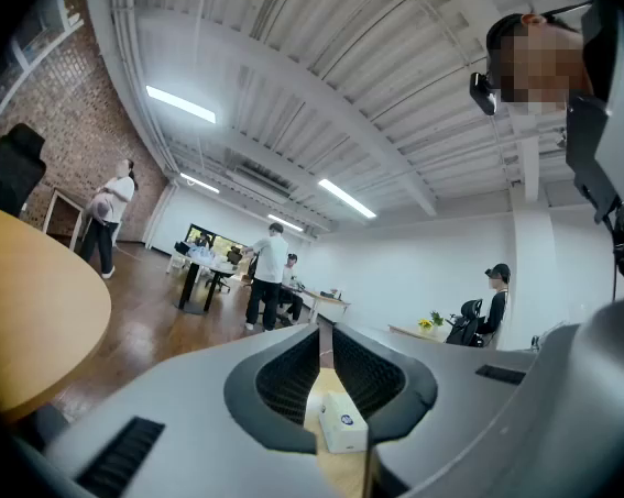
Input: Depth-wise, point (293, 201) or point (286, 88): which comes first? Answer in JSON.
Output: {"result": "point (286, 88)"}
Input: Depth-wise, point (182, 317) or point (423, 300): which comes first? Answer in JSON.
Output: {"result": "point (182, 317)"}
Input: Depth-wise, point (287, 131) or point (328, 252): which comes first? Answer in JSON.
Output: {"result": "point (287, 131)"}
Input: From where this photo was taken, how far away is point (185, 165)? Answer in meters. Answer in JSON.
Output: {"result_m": 4.15}
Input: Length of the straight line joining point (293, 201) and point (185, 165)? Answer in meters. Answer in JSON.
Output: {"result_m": 3.64}
